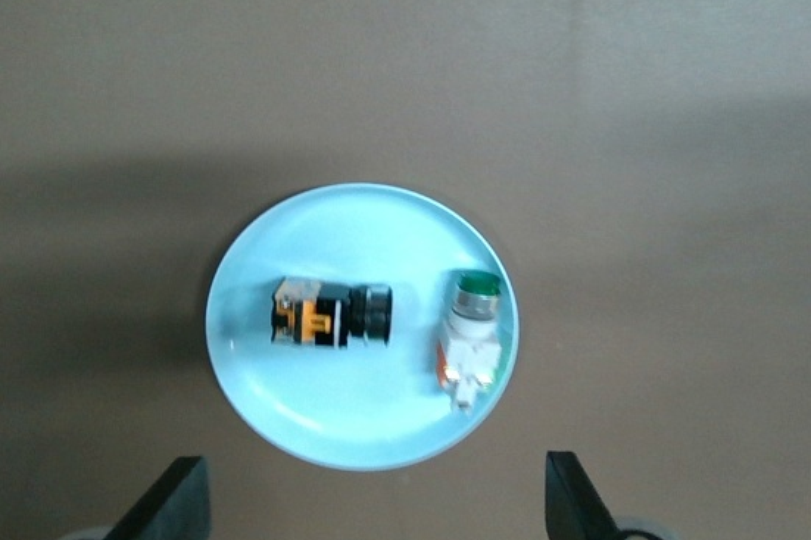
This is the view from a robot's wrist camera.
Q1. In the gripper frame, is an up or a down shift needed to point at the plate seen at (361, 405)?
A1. Down

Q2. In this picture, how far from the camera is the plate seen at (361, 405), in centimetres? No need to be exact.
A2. 37cm

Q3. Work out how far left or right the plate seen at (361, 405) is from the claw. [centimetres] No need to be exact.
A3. Left: 3cm

